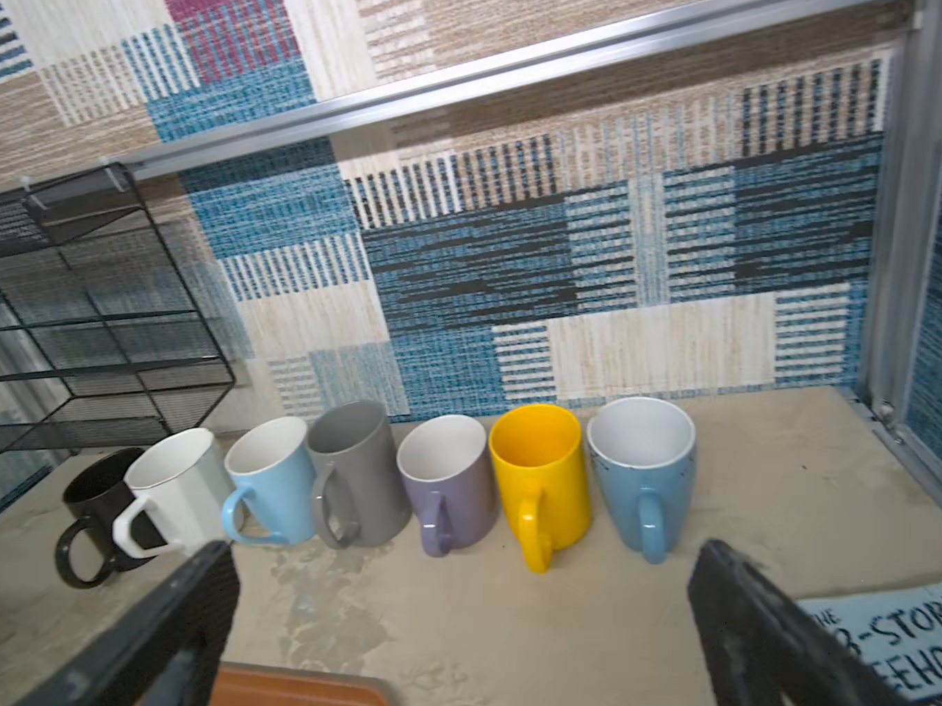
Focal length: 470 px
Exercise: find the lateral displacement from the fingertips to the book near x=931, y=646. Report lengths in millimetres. Right 279mm.
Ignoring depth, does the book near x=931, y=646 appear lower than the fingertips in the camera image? Yes.
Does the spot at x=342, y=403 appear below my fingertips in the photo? No.
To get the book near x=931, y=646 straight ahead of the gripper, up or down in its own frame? Down.
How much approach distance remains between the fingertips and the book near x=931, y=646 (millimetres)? 97mm.
